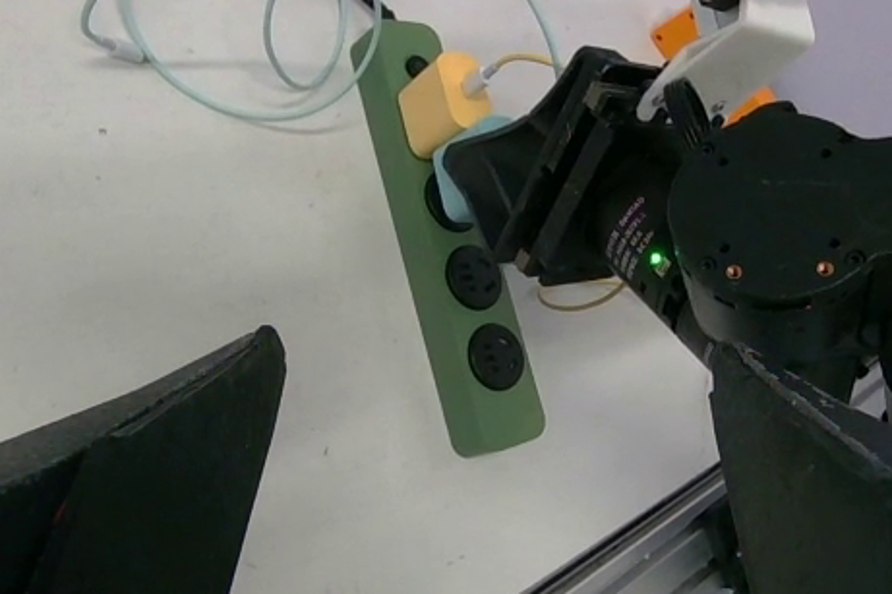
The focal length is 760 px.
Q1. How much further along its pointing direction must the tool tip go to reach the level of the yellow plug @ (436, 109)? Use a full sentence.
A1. The approach-axis offset between the TCP and the yellow plug @ (436, 109) is 227 millimeters.

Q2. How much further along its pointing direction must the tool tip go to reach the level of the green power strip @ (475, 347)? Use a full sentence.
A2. The approach-axis offset between the TCP and the green power strip @ (475, 347) is 140 millimeters.

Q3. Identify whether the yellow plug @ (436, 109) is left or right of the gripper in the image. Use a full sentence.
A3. Relative to the gripper, the yellow plug @ (436, 109) is on the left.

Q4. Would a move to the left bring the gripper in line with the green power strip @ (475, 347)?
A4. yes

